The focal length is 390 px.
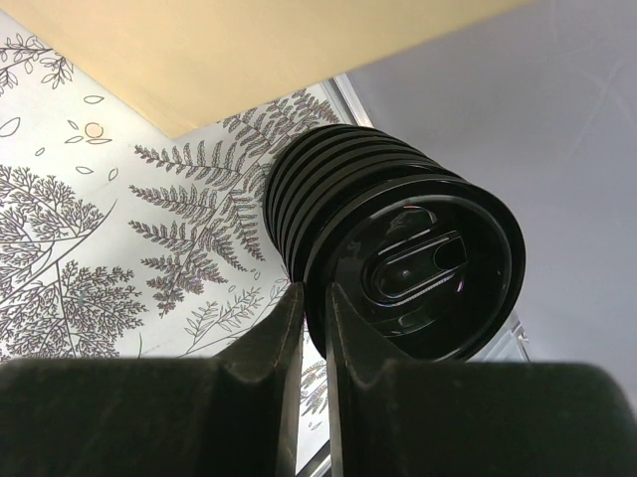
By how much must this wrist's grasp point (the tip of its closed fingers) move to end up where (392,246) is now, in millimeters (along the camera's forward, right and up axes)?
(4, 30, 18)

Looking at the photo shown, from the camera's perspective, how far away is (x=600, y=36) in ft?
0.520

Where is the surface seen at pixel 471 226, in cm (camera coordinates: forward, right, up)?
(14.9, 5.8, 0.6)

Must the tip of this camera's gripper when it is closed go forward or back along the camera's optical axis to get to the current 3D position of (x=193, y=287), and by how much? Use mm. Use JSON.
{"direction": "forward", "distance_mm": 71}

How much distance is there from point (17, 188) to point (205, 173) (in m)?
0.084

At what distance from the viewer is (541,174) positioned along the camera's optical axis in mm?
230

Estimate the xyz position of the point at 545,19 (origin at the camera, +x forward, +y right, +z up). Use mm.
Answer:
(168, 99, 97)

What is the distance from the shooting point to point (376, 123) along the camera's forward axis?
0.283 meters

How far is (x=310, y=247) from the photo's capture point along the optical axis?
15.5cm

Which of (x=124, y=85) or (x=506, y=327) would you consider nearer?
(x=124, y=85)

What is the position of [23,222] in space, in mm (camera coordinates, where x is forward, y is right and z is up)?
(176, -135, 9)

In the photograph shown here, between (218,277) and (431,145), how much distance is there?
0.173 metres

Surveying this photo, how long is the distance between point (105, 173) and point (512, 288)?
0.627 feet

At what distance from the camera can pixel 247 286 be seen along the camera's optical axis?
236 millimetres

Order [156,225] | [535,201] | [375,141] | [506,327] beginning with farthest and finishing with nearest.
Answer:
[506,327] > [535,201] > [156,225] > [375,141]

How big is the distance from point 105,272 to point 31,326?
4.0 centimetres

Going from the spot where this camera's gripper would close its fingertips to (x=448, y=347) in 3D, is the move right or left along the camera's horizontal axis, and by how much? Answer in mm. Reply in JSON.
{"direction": "right", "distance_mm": 56}

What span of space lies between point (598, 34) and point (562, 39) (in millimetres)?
14

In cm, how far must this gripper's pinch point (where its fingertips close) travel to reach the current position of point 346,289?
1.5

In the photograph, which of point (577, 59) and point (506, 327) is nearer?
point (577, 59)

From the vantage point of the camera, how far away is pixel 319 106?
0.240 m

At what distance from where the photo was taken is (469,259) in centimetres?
16.0

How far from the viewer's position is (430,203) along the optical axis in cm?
13.5

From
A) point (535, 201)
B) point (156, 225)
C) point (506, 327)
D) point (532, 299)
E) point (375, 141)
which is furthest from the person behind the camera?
point (506, 327)

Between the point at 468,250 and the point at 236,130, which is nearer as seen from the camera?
the point at 468,250

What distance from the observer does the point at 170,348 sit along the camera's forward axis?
21.9 cm

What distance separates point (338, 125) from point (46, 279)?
0.165 metres
